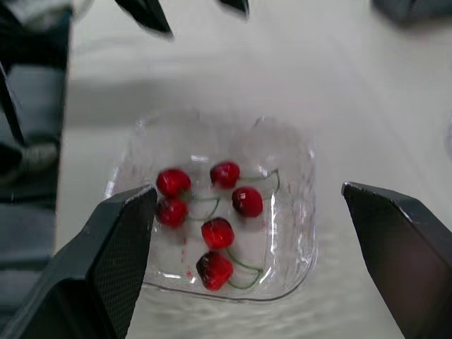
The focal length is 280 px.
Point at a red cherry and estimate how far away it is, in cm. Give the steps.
Location: (247, 199)
Endpoints: (247, 186), (247, 217)
Span in pixels = 217 - 186 = 31 px
Actual span ~ 2.9 cm
Distance from the camera = focal length * actual span / span in pixels = 280 * 2.9 / 31 = 26.2 cm
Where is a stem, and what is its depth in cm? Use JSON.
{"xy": [231, 284], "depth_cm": 24.4}
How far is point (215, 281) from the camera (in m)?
0.230
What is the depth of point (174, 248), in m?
0.257
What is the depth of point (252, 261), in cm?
25.6
